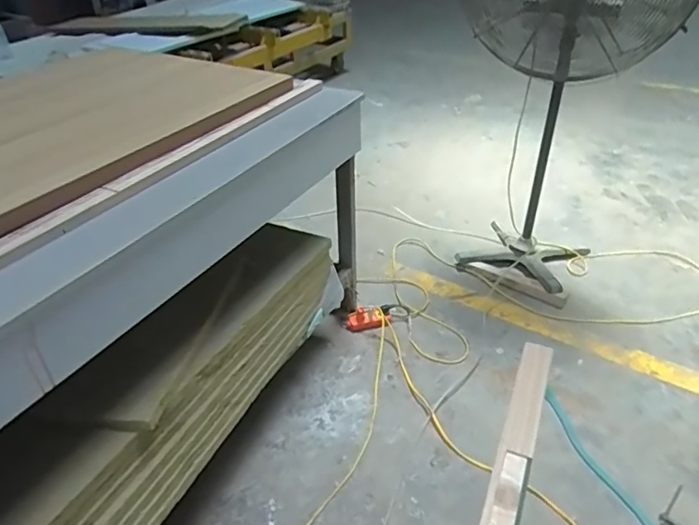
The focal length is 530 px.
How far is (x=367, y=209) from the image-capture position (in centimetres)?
249.6

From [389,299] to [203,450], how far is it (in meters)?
0.98

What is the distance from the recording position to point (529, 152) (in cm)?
225.5

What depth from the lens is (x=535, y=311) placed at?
1.98m

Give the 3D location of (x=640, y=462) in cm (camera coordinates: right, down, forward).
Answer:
(81.4, 55.9, 149.8)

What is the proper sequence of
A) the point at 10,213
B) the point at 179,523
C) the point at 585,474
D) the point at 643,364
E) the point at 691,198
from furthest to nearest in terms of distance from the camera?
the point at 691,198
the point at 643,364
the point at 585,474
the point at 179,523
the point at 10,213

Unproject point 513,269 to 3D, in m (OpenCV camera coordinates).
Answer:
(0.635, 0.027, 2.071)

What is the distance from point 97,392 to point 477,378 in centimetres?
114.4

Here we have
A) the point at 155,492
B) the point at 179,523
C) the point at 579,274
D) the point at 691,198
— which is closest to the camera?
the point at 155,492

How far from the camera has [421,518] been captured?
1369 millimetres

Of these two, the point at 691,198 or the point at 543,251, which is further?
the point at 691,198

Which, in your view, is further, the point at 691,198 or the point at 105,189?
the point at 691,198

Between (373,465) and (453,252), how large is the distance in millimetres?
1004

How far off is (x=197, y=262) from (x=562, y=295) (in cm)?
143.4

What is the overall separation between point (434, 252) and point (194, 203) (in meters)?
1.33

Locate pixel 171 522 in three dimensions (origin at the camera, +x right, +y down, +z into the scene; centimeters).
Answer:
(-45.6, 66.5, 136.1)

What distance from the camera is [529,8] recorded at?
1.67m

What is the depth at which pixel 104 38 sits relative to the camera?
7.796 feet

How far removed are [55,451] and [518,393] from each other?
2.983 ft

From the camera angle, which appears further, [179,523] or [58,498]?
[179,523]

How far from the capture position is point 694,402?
1641 millimetres

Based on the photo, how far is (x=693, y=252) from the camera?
219.8 centimetres

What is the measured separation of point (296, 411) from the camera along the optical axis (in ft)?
5.42
